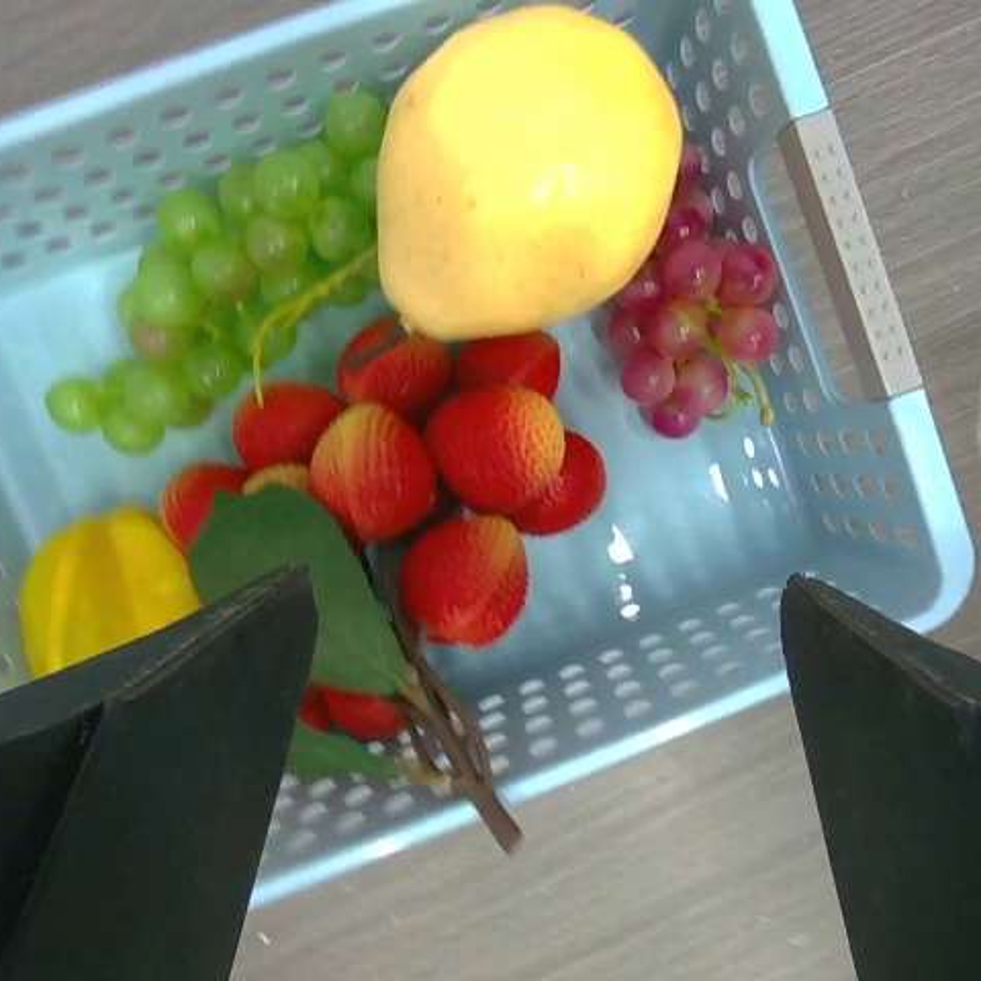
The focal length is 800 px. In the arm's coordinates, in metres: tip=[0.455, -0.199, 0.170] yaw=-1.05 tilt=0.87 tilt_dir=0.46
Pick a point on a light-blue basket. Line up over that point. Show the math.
Light-blue basket: at (865, 266)
Going straight down, the gripper lands at: (527, 548)
Gap right in the picture ≈ 0.089 m
Gap up in the picture ≈ 0.078 m
Picture right, in the arm's axes = (cos(yaw), sin(yaw)) = (cos(-1.05), sin(-1.05)) = (0.498, -0.867)
Picture up, in the arm's axes = (-sin(yaw), cos(yaw)) = (0.867, 0.498)
Move = gap right * picture right + gap up * picture up = 0.089 * (0.498, -0.867) + 0.078 * (0.867, 0.498) = (0.112, -0.038) m
New position = tip + move = (0.455, -0.199) + (0.112, -0.038) = (0.567, -0.237) m
Length of the move = sqrt(0.112^2 + (-0.038)^2) = 0.118 m
Lined up before the move (within 0.02 m)? 0.118 >= 0.02, so no
